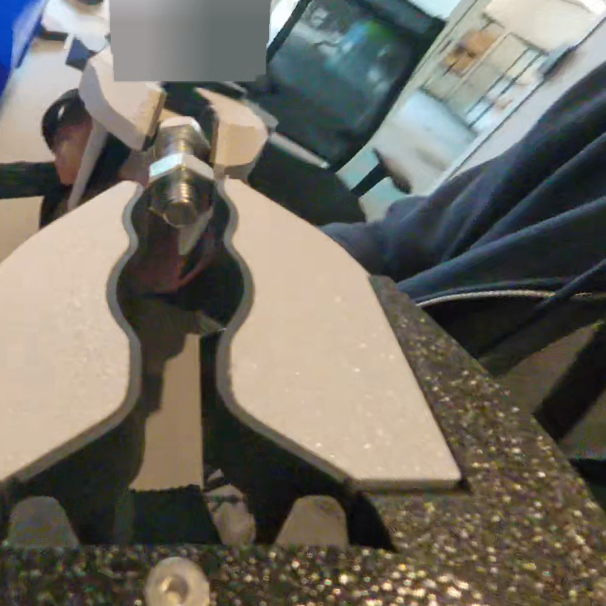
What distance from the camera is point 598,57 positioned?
2140 millimetres

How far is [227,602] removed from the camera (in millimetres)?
52

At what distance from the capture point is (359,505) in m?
0.068

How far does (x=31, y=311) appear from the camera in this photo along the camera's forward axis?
3.11 inches

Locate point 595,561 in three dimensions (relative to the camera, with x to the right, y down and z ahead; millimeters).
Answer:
(28, 26, 67)

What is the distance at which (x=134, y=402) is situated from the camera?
7.0cm

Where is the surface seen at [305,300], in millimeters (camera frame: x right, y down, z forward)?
(-1, -1, 92)

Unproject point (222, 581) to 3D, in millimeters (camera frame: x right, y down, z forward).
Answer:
(-8, 26, 53)

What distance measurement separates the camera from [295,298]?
3.61 inches

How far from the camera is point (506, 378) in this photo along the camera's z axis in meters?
0.297

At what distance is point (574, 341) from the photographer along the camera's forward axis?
0.940 feet

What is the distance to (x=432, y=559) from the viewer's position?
6.4 cm
